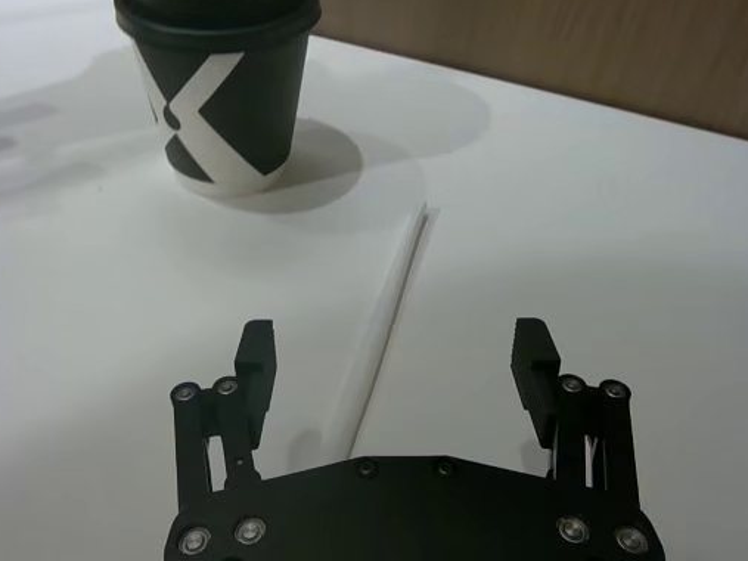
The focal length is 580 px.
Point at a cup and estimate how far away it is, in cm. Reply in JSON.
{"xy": [216, 8], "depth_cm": 22.7}
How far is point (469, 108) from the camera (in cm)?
39.0
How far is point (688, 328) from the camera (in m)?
0.26
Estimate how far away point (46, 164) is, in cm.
30.9
